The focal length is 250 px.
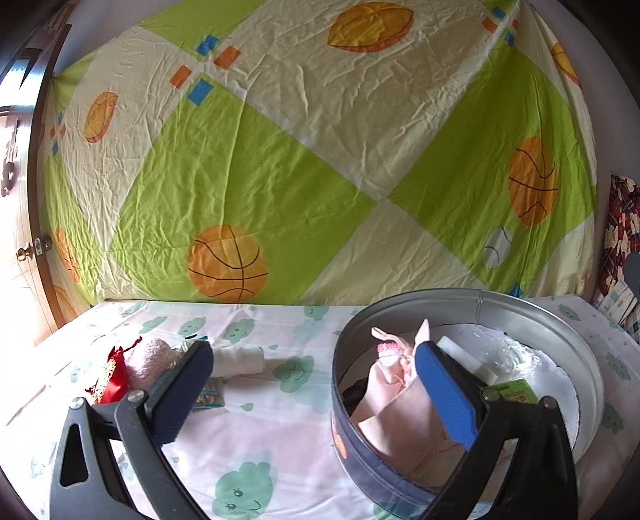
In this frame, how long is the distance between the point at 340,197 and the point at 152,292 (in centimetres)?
41.6

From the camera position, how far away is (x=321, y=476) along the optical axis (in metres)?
0.137

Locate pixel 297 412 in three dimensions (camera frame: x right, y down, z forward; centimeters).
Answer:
(-1.5, 13.1, 20.5)

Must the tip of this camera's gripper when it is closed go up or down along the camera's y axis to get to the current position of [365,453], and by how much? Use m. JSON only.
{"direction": "down", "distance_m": 0.063}

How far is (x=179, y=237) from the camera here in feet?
1.202

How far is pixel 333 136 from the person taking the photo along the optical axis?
0.947 feet

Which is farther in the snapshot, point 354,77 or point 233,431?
point 354,77

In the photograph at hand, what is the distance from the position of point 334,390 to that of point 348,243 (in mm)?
248

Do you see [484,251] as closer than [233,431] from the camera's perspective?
No

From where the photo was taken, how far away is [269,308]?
0.406 metres

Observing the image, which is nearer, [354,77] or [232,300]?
[354,77]

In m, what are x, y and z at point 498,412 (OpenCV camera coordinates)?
(0.058, 0.044, 0.051)

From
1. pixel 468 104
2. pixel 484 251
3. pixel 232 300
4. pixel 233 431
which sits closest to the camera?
pixel 233 431

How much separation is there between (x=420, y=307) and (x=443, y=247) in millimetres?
130

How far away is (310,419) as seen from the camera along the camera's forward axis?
0.195m

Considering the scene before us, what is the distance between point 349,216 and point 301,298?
16.1cm

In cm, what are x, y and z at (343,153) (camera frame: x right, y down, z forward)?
(4.0, -16.0, 29.8)

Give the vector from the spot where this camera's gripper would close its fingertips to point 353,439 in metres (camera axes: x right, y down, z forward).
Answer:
(0.023, 0.061, -0.014)

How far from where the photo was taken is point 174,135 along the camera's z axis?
30.3 cm

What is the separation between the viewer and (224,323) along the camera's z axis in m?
0.378

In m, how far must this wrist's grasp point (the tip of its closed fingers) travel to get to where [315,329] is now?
0.221

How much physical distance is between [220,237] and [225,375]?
212 millimetres

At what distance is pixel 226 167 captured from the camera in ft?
1.037

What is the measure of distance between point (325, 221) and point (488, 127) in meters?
0.315

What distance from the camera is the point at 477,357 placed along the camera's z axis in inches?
8.96

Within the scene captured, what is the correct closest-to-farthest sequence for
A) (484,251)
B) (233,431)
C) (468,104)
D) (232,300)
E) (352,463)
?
1. (352,463)
2. (233,431)
3. (468,104)
4. (484,251)
5. (232,300)

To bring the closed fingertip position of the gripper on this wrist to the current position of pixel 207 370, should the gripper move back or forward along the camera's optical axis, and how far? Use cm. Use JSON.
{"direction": "back", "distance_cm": 3.4}
